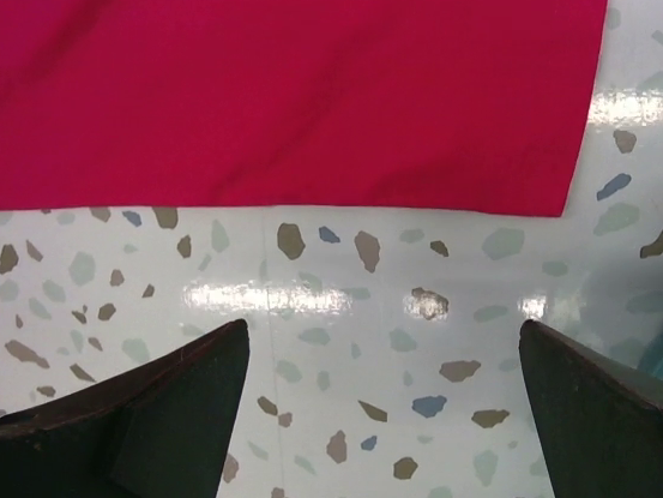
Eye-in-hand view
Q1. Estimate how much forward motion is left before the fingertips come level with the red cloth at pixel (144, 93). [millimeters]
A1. 138

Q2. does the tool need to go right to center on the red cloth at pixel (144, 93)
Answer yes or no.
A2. No

